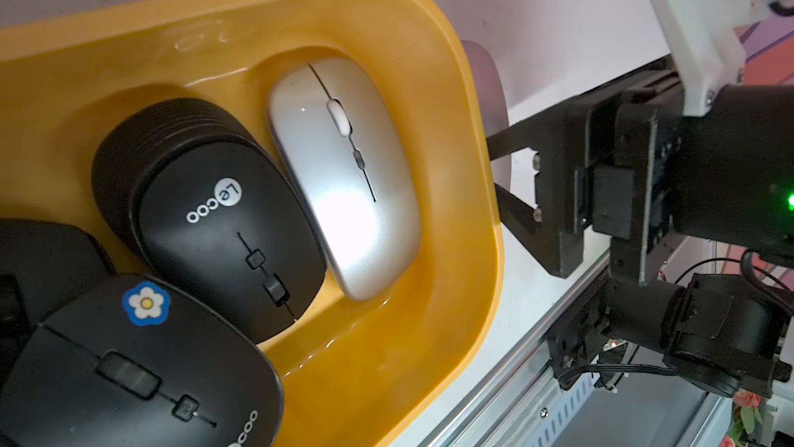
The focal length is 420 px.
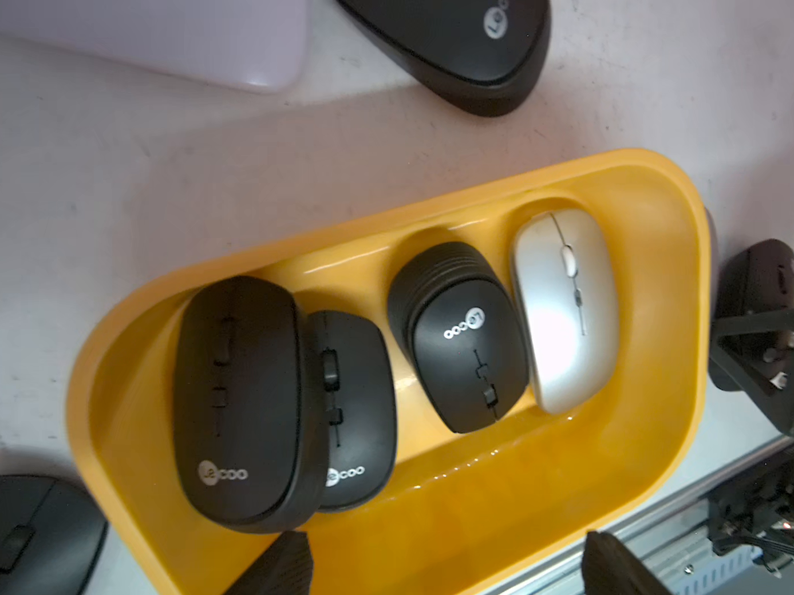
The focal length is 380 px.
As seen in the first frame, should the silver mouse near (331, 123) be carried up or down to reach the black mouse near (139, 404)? down
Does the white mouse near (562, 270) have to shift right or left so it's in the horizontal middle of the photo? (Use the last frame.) left
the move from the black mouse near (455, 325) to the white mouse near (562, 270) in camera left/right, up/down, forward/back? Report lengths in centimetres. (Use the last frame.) right by 5.5; up by 2.7; forward by 2.0
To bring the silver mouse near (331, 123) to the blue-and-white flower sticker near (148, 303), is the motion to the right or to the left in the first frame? left
